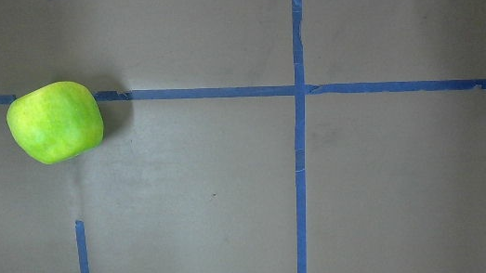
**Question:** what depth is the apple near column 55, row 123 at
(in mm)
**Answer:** 390

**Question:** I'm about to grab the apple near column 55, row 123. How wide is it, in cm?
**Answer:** 8.0

